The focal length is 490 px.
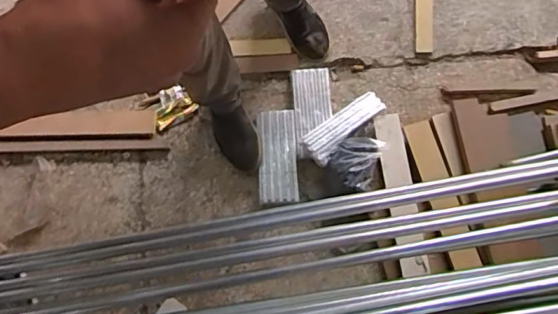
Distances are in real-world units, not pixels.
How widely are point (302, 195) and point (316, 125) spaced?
172 mm

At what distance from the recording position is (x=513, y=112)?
1.205m

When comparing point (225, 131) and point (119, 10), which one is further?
point (225, 131)

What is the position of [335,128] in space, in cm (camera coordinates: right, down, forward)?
(13.3, -6.8, 116.5)

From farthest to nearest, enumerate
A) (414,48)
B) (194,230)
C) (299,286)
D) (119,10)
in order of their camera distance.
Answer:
(414,48), (299,286), (194,230), (119,10)

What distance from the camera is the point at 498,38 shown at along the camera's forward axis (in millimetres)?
1283

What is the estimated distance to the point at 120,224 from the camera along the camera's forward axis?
3.902 ft

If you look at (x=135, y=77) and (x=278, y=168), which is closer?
(x=135, y=77)

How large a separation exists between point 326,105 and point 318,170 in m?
0.162

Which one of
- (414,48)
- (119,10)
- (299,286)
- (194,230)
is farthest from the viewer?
(414,48)

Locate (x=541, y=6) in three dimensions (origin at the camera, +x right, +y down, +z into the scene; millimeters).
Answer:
(698, -400, 1311)

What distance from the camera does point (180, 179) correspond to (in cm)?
120.9

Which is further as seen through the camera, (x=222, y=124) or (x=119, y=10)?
(x=222, y=124)

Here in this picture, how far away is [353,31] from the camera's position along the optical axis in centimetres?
129.3

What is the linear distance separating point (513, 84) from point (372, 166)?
0.443 metres

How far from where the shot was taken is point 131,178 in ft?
3.983

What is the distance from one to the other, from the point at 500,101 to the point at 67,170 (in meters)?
1.087

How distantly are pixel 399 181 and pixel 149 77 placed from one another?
956mm

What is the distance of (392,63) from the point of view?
4.157 ft

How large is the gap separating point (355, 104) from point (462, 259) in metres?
0.436

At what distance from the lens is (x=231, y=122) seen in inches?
45.95

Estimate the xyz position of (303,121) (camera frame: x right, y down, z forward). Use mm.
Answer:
(60, -87, 1198)

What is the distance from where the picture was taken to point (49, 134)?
4.042 ft
